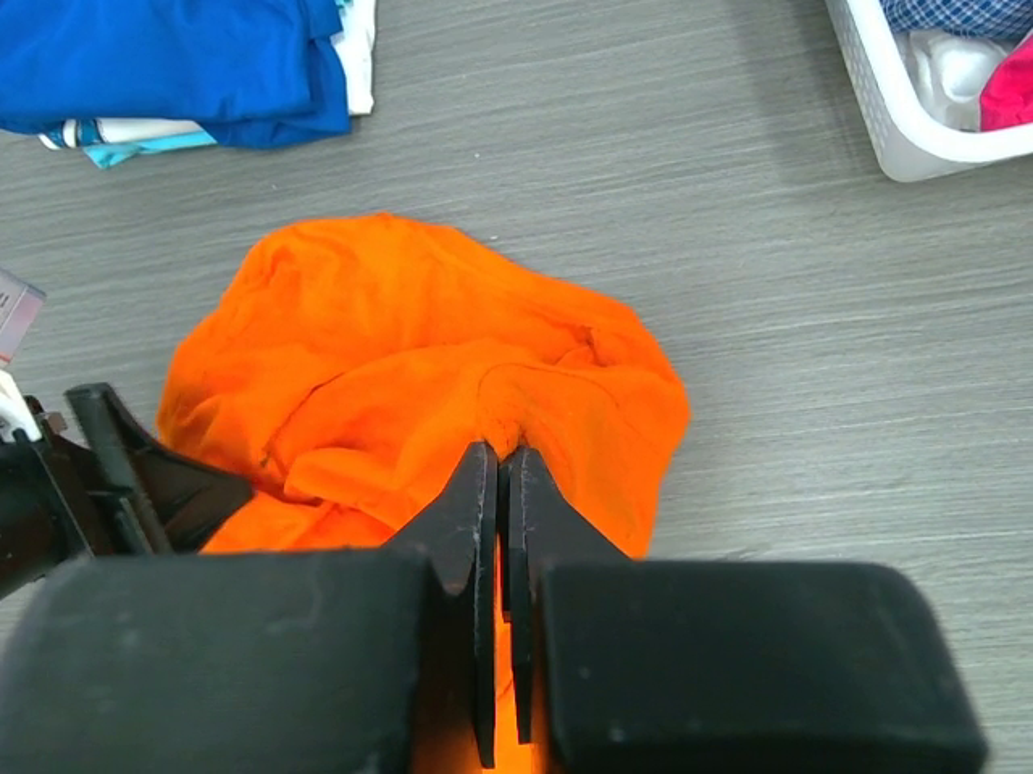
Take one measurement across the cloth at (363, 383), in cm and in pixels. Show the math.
Actual size ~ 32.3 cm
Edge pixels: (167, 382), (682, 386)
Apparent size = sqrt((682 - 167)**2 + (386 - 382)**2) = 515 px
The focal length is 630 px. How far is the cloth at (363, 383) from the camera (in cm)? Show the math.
Distance from the camera = focal length * actual size / apparent size = 630 * 32.3 / 515 = 39.5 cm
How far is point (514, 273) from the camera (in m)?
0.414
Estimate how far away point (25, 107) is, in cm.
39.7
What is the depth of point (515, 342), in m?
0.407
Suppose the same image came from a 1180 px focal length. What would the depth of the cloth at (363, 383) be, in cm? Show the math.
Distance from the camera = focal length * actual size / apparent size = 1180 * 32.3 / 515 = 74.0 cm
